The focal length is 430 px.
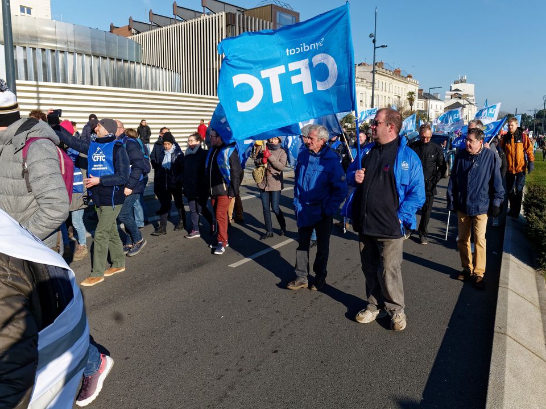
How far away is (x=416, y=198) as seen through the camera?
4.04m

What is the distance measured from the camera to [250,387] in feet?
10.8

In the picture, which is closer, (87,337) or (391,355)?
(87,337)

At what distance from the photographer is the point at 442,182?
1614 cm

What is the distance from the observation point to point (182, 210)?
8.46 meters

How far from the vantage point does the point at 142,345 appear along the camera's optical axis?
12.9 feet

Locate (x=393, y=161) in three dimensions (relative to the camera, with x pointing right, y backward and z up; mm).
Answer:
(1103, -3966, 399)

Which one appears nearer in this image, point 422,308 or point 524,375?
point 524,375

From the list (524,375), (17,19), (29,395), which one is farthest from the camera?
(17,19)

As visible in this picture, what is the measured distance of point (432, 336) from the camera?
4117mm

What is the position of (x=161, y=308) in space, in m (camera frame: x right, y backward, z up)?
(-1.22, -4.74, -1.13)

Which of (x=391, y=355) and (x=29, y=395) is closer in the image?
(x=29, y=395)

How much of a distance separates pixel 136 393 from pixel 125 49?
80.5 ft

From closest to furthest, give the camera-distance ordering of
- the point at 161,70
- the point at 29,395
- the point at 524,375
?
the point at 29,395 → the point at 524,375 → the point at 161,70

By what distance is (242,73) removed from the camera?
4725mm

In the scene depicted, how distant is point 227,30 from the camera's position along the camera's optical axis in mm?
44098

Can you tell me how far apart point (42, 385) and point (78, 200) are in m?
5.03

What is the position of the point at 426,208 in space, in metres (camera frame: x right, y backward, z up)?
(2.66, -7.46, -0.06)

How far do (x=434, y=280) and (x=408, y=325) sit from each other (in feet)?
5.03

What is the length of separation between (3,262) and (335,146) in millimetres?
8860

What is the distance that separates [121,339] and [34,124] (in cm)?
206

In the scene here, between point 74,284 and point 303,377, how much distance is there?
2.11m

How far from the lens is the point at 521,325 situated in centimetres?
405
